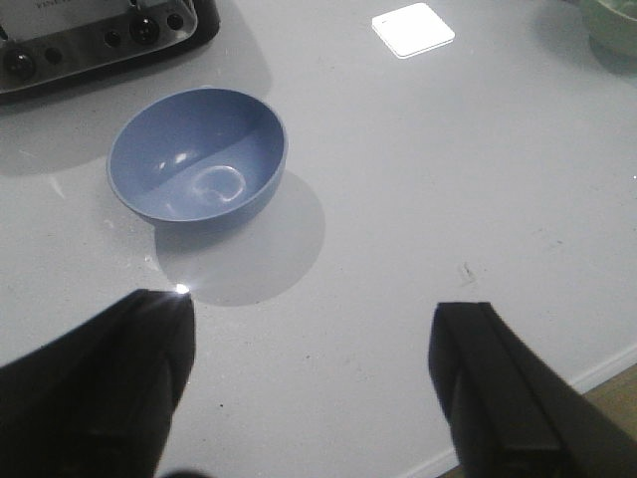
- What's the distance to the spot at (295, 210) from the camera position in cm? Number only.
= 40.2
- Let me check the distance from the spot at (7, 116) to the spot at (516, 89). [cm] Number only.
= 49.4
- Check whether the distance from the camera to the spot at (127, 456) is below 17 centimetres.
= Yes
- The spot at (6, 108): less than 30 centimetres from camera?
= No
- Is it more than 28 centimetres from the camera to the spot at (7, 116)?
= Yes
